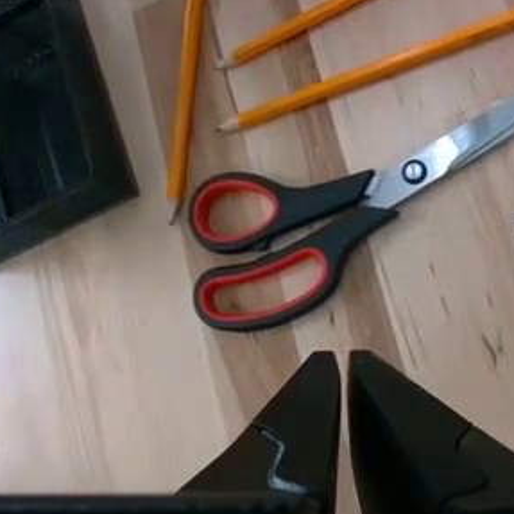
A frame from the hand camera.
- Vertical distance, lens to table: 0.253m.
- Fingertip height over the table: 0.144m.
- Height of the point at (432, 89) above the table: 0.000m.
